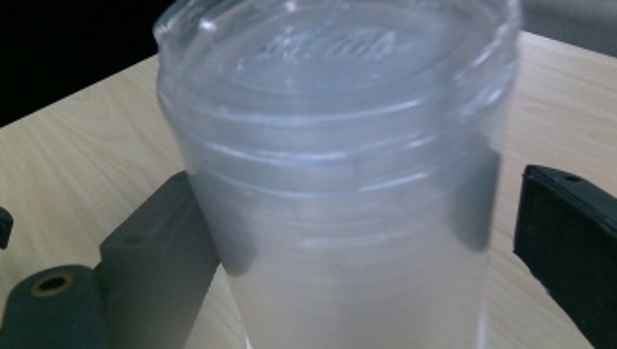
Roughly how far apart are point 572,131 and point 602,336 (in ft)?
0.874

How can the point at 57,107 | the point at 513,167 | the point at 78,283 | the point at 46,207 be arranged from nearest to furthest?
the point at 78,283
the point at 513,167
the point at 46,207
the point at 57,107

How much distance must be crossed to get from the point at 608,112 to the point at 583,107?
0.017 meters

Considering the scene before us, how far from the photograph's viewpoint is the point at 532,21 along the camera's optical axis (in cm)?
161.0

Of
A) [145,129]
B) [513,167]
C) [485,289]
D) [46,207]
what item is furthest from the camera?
[145,129]

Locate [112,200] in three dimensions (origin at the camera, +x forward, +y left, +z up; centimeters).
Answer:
(31.0, 14.2, -1.8)

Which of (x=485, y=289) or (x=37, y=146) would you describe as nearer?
(x=485, y=289)

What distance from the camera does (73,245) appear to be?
28.6cm

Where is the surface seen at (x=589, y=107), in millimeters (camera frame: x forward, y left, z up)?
(305, -218, 52)

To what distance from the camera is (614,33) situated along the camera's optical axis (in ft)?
4.484

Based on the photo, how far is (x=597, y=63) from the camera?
1.122 ft

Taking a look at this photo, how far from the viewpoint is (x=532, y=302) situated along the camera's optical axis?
21.0cm

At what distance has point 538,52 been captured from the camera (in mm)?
364

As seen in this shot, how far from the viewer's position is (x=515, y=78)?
0.329 m

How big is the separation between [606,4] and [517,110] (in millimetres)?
1457

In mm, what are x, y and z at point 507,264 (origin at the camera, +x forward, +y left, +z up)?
(227, -112, -51)

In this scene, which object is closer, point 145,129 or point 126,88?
point 145,129

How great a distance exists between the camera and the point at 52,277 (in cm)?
6.5

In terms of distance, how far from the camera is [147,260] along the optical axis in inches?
2.72

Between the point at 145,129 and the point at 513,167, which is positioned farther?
the point at 145,129

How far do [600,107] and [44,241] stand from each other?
0.417 m

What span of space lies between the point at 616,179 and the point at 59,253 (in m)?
0.368

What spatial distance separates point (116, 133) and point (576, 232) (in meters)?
0.369
